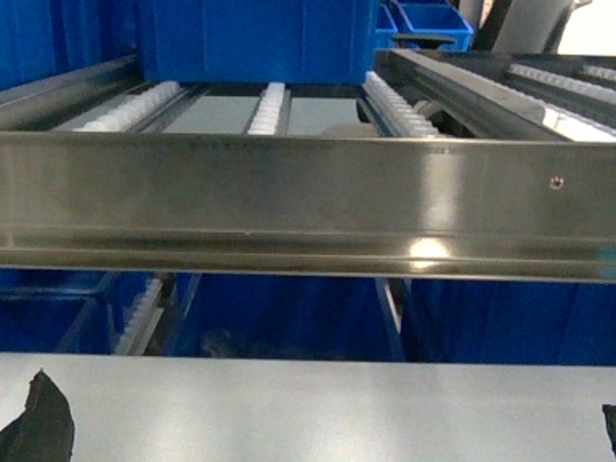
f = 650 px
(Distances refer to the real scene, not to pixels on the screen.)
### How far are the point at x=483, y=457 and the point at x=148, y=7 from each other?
70.8 centimetres

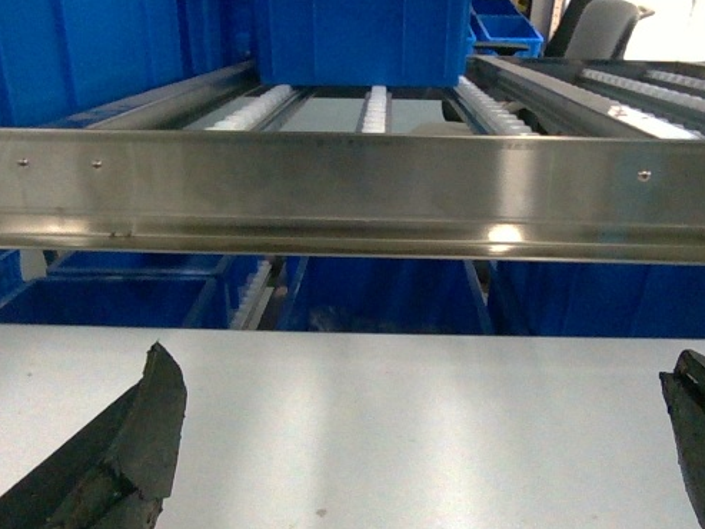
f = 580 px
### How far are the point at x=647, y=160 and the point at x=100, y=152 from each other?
40.5 centimetres

